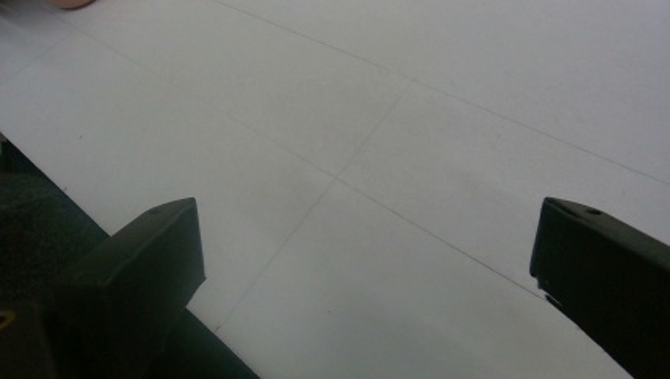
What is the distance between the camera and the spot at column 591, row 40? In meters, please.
0.234 meters
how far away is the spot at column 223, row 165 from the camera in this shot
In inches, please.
9.0 inches
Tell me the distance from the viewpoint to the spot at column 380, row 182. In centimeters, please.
20.6 centimeters
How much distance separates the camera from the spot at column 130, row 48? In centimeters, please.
29.9 centimeters
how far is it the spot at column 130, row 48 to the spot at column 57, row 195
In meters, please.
0.145 meters
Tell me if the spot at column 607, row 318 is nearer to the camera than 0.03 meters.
no
